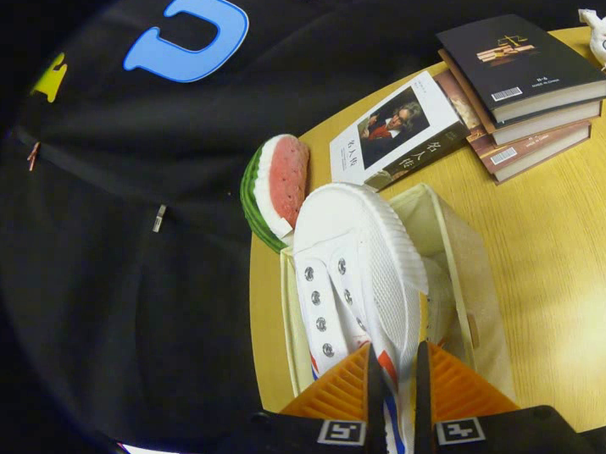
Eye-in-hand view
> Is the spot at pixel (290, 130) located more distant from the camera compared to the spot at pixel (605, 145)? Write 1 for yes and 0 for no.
1
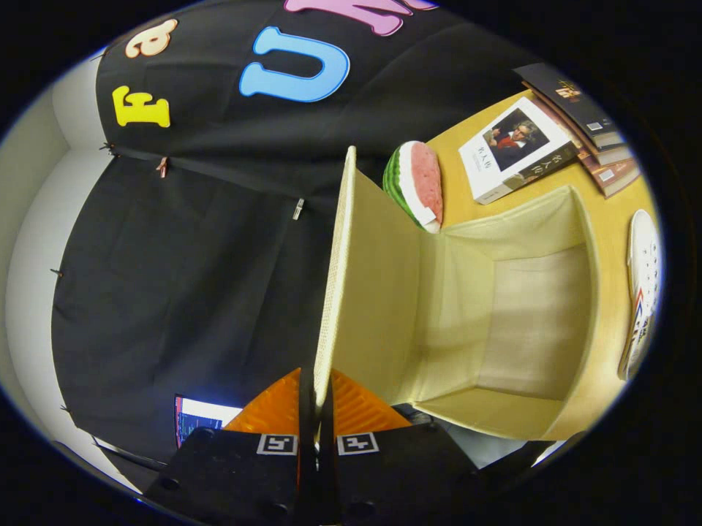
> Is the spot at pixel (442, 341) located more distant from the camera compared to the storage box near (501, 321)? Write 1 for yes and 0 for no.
0
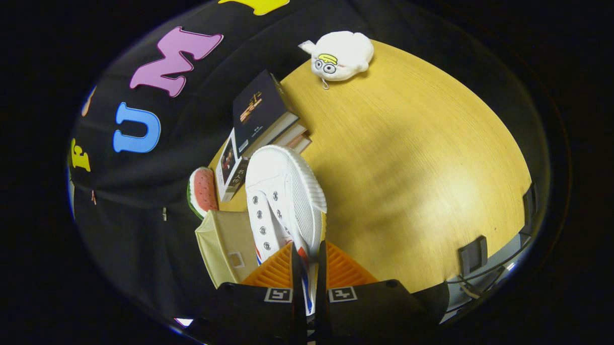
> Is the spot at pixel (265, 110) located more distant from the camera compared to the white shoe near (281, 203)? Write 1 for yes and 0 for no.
1
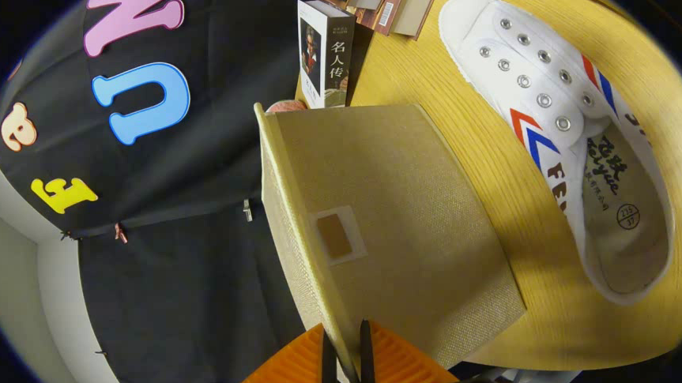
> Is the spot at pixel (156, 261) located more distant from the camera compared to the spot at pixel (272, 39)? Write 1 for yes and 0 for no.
1
